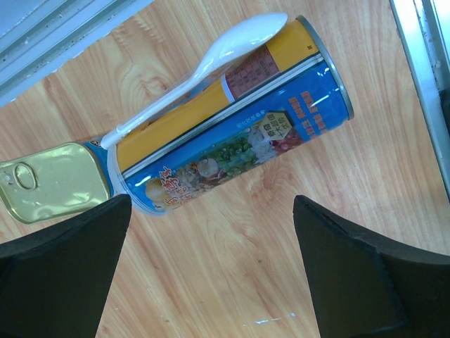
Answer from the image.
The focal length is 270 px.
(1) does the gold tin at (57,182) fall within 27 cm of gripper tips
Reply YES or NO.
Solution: YES
